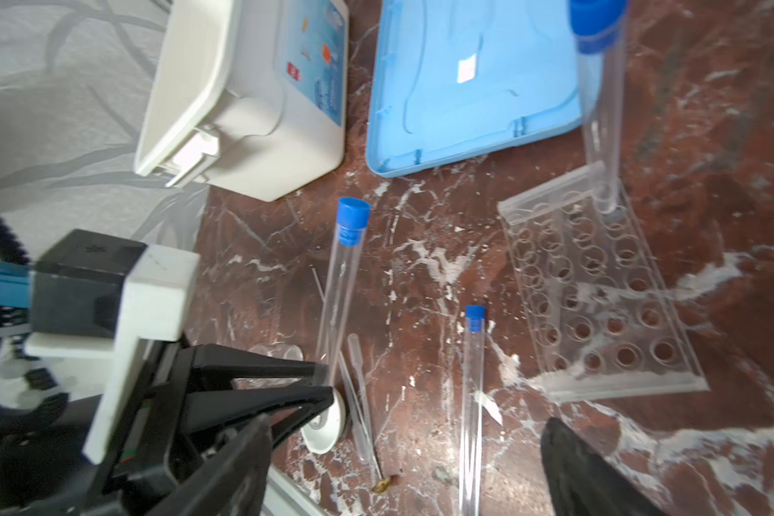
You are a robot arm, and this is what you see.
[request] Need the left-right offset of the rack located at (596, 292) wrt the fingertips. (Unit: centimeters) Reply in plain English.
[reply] The lateral shift required before the jaws line up with the rack located at (596, 292) is 13.9 cm right.
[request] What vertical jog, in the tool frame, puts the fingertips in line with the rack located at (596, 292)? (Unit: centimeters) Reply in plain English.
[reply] The gripper's vertical error to the rack located at (596, 292), expressed in its own frame, is 2.3 cm down.
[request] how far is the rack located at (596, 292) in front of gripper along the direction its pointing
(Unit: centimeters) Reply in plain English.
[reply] In the gripper's forward direction, the gap from the tips to the rack located at (596, 292) measures 11.2 cm.
